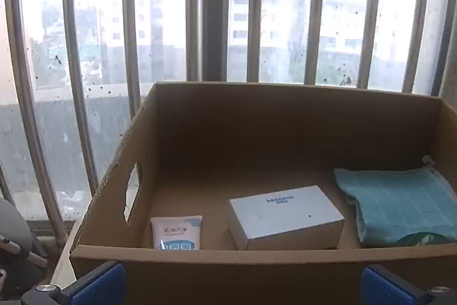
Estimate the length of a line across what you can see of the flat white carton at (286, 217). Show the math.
Actual size ≈ 10.8 cm
Opposite edges: (228, 219), (343, 216)
Apparent size = √((343 − 228)² + (219 − 216)²) = 115 px
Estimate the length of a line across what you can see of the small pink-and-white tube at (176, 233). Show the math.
Actual size ≈ 4.7 cm
Opposite edges: (152, 233), (200, 233)
Apparent size = 200 − 152 = 48 px
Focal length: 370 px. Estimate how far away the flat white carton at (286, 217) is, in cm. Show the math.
Distance from the camera = focal length × actual size ÷ apparent size = 370 × 10.8 ÷ 115 = 34.7 cm
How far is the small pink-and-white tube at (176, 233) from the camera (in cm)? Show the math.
Distance from the camera = focal length × actual size ÷ apparent size = 370 × 4.7 ÷ 48 = 36.2 cm
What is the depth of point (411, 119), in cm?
43.5
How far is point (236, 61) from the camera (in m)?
0.720
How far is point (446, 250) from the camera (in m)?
0.191
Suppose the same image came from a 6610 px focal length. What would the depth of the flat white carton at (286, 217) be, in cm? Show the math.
Distance from the camera = focal length × actual size ÷ apparent size = 6610 × 10.8 ÷ 115 = 620.8 cm
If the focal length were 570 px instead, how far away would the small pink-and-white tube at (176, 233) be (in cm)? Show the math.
Distance from the camera = focal length × actual size ÷ apparent size = 570 × 4.7 ÷ 48 = 55.8 cm
